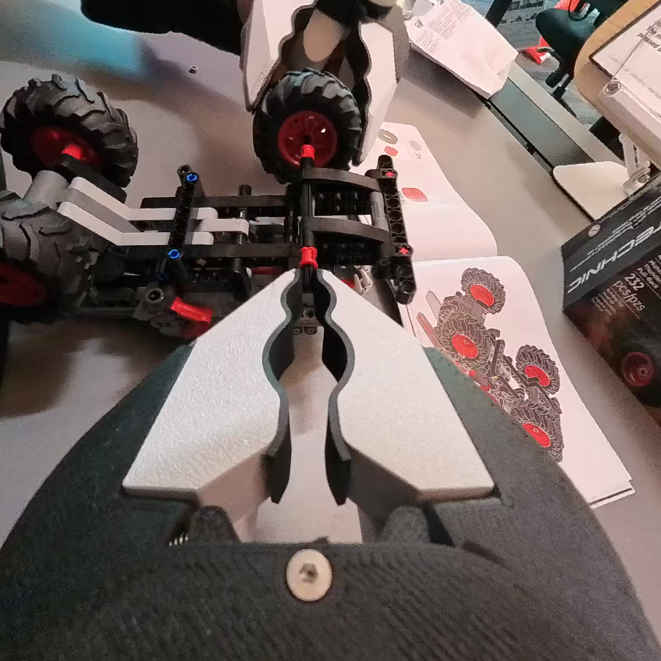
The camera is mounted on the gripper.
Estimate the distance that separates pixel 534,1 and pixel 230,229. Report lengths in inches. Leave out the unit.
117.6

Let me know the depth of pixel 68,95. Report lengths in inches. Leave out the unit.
6.1

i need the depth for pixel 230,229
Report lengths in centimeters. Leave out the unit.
17.7

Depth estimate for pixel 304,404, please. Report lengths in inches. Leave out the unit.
8.9

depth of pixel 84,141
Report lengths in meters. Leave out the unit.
0.165

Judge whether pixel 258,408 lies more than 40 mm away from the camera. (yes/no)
Yes

